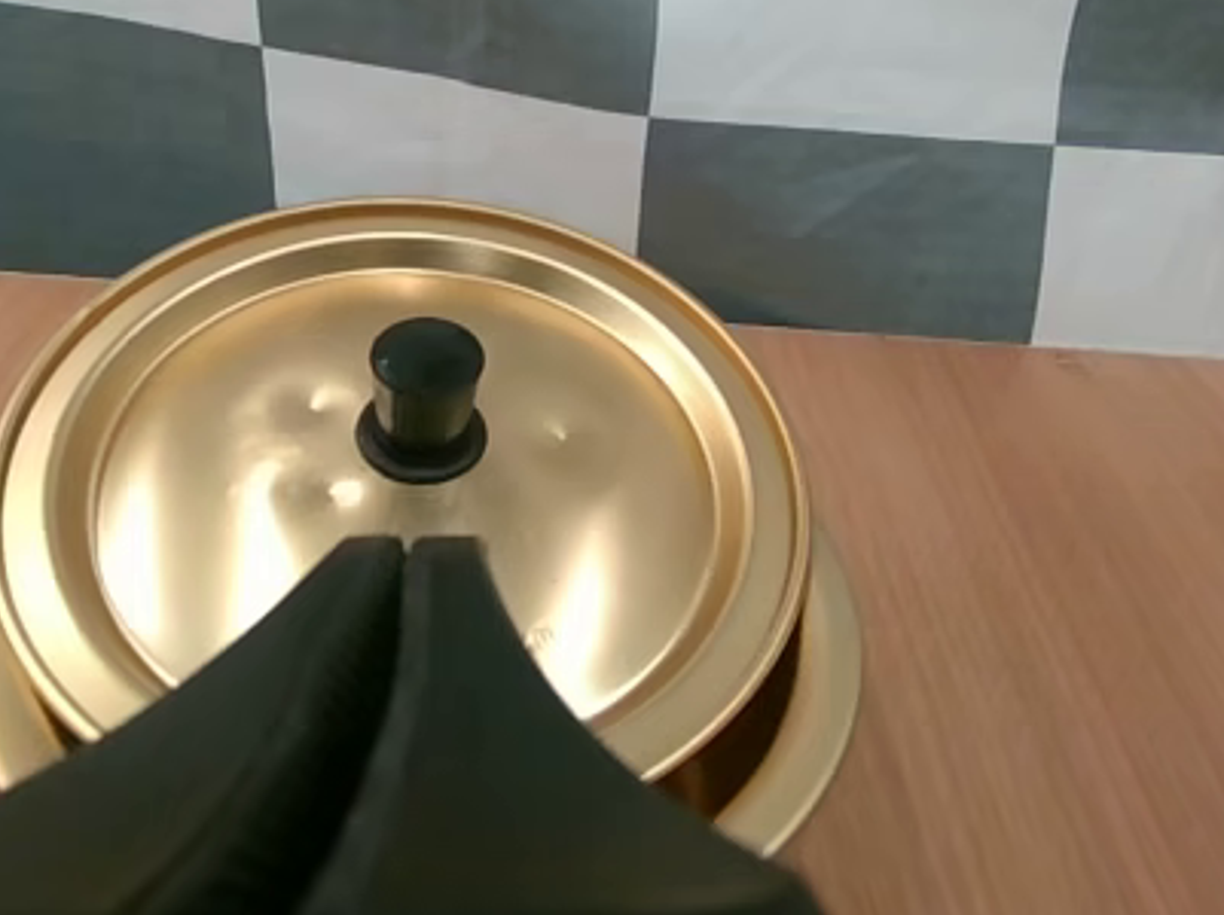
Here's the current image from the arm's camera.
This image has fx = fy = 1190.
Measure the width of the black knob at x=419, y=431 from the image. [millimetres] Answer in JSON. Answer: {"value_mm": 20}
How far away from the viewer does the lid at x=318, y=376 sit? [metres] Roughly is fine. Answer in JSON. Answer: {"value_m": 0.27}
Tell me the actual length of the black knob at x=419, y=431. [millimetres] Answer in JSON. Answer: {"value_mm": 33}
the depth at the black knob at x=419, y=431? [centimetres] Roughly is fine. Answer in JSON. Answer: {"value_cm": 24}
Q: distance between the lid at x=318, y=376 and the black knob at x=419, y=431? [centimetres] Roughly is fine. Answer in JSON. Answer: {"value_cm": 4}
